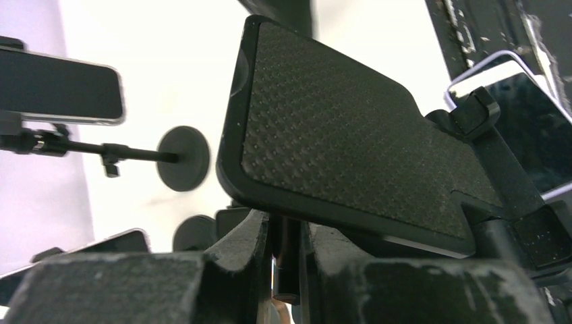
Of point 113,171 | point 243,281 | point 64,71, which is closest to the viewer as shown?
point 243,281

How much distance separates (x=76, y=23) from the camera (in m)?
0.644

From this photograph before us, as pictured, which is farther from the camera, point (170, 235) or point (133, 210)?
point (133, 210)

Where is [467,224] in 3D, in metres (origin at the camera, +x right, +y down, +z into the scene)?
(0.046, 0.016, 0.075)

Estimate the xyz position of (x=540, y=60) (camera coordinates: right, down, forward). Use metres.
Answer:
(0.259, -0.106, 0.299)

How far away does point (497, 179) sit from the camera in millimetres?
96

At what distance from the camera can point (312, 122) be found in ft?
0.237

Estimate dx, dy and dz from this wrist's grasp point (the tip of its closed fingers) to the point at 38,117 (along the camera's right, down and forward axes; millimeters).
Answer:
(-220, -59, 104)

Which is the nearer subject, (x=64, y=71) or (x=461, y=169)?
(x=461, y=169)

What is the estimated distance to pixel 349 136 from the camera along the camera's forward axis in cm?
7.4

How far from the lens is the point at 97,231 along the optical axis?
1.977 ft

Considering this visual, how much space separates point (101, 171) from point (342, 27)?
1.786ft

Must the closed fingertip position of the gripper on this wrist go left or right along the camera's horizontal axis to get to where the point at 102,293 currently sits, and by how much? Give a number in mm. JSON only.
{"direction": "left", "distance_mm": 19}

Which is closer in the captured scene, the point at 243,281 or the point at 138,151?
the point at 243,281

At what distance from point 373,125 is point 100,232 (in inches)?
26.84

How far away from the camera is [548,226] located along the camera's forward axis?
0.084m

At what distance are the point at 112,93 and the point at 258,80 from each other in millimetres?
292

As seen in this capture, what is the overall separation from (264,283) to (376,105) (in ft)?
0.200

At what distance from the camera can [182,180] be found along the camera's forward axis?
1.603 ft

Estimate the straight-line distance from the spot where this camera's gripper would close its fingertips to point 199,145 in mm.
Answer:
363

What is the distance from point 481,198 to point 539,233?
0.064ft

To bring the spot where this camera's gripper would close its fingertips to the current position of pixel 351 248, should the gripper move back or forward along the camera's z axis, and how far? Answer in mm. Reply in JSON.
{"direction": "back", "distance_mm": 70}

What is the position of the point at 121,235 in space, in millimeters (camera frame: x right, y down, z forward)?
(-201, 87, 344)

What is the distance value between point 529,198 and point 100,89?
1.146ft

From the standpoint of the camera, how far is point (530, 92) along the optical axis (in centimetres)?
29.6

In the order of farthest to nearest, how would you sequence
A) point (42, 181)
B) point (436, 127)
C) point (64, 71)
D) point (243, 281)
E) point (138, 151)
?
point (42, 181), point (138, 151), point (64, 71), point (436, 127), point (243, 281)

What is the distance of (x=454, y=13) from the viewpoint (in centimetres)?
33.5
